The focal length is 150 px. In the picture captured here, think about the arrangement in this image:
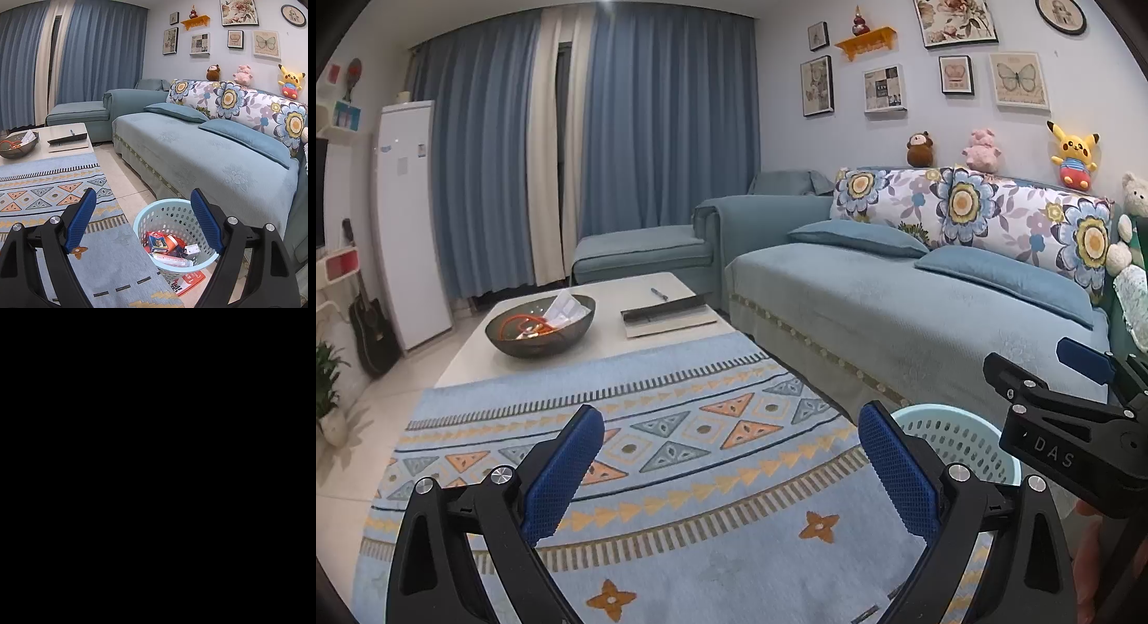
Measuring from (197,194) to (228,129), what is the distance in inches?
34.59

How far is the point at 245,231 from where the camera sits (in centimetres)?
6.5

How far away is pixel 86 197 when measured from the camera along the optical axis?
9.6cm

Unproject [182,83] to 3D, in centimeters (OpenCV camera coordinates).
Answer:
(30.6, -73.9, 139.6)

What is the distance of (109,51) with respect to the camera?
2.02 metres

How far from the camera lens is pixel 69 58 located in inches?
68.83

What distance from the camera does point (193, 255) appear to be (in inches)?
16.20

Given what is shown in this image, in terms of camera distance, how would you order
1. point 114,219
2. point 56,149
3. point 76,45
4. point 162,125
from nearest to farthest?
point 114,219 < point 56,149 < point 162,125 < point 76,45

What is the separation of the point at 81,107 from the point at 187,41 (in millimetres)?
1647

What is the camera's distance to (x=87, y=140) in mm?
718

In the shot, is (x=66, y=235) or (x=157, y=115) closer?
(x=66, y=235)

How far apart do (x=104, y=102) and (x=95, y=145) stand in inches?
20.77

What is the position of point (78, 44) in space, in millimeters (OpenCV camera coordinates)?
(-1230, -1857, 1703)

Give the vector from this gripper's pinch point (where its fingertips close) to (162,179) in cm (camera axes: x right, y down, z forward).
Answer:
(5.9, 11.2, 70.1)

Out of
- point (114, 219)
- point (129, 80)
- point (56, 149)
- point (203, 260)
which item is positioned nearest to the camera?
point (114, 219)

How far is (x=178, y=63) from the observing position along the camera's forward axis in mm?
1733

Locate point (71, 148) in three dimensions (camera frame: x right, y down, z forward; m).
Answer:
(-0.399, -0.028, 0.629)

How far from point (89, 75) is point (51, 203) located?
7.902ft

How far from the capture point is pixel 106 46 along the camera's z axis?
6.412ft

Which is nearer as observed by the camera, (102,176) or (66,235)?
(66,235)

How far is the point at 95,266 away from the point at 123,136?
113.9 centimetres

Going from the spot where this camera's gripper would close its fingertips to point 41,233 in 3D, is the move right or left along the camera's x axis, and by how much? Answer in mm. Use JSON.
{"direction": "left", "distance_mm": 55}

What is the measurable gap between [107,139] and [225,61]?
160.6cm

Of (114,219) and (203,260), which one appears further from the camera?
(203,260)

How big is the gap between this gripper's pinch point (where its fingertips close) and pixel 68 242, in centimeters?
8.1

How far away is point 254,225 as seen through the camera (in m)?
0.38

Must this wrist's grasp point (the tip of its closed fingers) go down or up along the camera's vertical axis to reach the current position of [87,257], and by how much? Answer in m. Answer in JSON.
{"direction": "down", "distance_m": 0.163}
